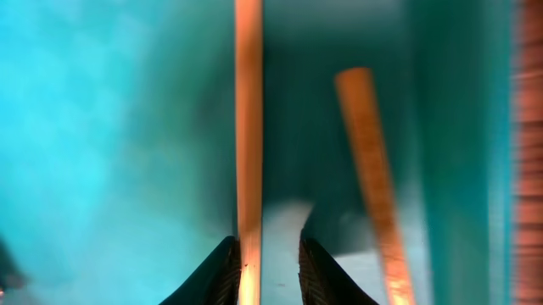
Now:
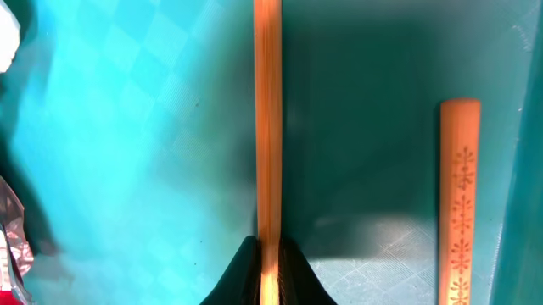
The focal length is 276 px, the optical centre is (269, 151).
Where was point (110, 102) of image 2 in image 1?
[48, 123]
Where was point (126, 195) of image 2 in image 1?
[81, 211]
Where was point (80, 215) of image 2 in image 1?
[40, 241]
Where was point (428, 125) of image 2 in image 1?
[328, 97]
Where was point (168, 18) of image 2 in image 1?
[84, 35]
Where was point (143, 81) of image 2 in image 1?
[74, 98]
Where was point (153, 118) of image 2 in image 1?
[91, 131]
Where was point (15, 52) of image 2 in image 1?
out of view
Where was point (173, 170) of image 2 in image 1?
[119, 179]
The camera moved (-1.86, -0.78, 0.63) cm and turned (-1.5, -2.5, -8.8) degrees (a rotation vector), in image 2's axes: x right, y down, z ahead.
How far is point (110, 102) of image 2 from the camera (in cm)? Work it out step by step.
In image 1: (48, 123)
Lens distortion: small
Corrected for the turn = (48, 123) rotated by (1.5, 2.5, 8.8) degrees = (73, 85)
Shift in x = 73 - 110 = -37 px
Pixels from centre = 73 - 269 = -196 px
Depth = (focal length * move right - pixels from centre * move ahead) / shift = (276 * (-1.86) - (-196) * 0.63) / (-37) = (-513.36 - (-123.48)) / (-37) = -389.88 / (-37) = 10.5 cm
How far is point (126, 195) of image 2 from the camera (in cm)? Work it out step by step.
In image 1: (81, 211)
Lens distortion: small
Corrected for the turn = (81, 211) rotated by (1.5, 2.5, 8.8) degrees = (93, 174)
Shift in x = 93 - 126 = -33 px
Pixels from centre = 93 - 269 = -176 px
Depth = (focal length * move right - pixels from centre * move ahead) / shift = (276 * (-1.86) - (-176) * 0.63) / (-33) = (-513.36 - (-110.88)) / (-33) = -402.48 / (-33) = 12.2 cm
